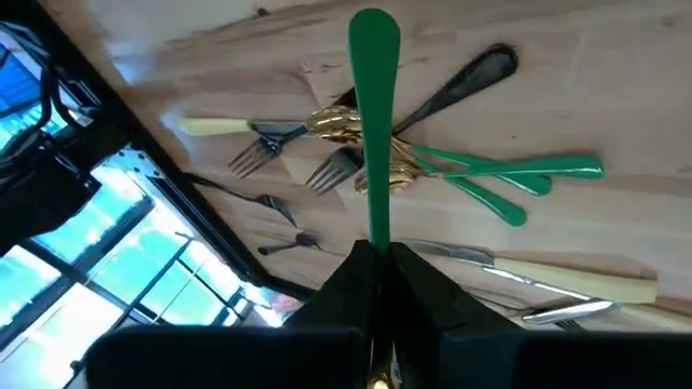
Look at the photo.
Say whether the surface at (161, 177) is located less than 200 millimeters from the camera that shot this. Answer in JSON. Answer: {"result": false}
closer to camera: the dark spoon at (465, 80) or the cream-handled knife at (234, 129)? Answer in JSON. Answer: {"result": "dark spoon"}
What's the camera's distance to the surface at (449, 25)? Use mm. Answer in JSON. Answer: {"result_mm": 191}
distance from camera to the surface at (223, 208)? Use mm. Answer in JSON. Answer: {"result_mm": 549}
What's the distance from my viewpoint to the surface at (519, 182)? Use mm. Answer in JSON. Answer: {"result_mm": 244}
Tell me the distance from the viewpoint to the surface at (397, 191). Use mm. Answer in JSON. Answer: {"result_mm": 319}
